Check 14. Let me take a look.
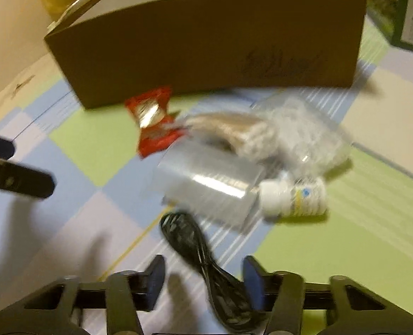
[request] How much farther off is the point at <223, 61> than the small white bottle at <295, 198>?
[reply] Just about 3.7 inches.
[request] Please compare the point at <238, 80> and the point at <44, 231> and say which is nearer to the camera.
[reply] I'd say the point at <44, 231>.
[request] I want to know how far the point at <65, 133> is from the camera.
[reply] 11.9 inches.
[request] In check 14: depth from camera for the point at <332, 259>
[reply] 6.4 inches from the camera.
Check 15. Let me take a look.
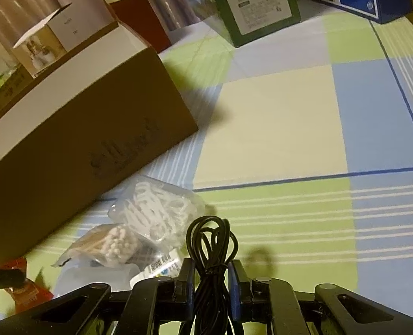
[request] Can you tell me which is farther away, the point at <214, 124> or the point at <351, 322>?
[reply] I'd go with the point at <214, 124>.
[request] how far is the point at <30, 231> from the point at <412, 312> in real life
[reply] Straight line: 15.9 inches.
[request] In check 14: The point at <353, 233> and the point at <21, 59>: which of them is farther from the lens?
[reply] The point at <21, 59>, by depth.
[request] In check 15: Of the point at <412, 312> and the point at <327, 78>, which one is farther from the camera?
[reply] That's the point at <327, 78>.
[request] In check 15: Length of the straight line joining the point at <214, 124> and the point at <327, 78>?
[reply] I get 5.8 inches.
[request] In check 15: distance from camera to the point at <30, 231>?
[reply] Depth: 12.6 inches.
